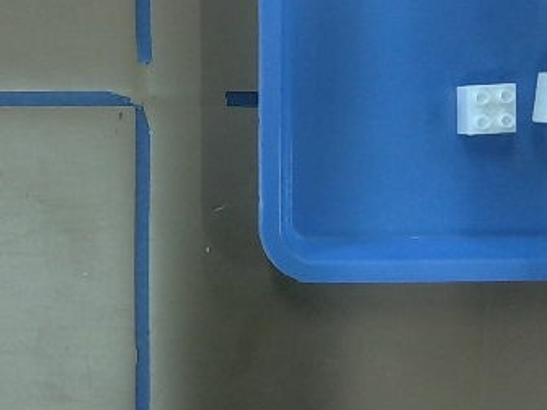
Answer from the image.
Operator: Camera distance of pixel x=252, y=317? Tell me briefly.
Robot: About 52.8 centimetres.
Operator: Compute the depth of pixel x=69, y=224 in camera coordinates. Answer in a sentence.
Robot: It's roughly 50.4 centimetres from the lens.
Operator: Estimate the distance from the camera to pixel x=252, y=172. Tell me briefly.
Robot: Approximately 51.5 centimetres.
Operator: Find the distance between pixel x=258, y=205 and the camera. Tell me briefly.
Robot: 51.7 centimetres, roughly.
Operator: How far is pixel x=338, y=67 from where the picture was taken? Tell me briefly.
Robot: Estimated at 51.3 centimetres.
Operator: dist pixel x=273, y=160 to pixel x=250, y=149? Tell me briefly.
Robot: approx 3.5 centimetres
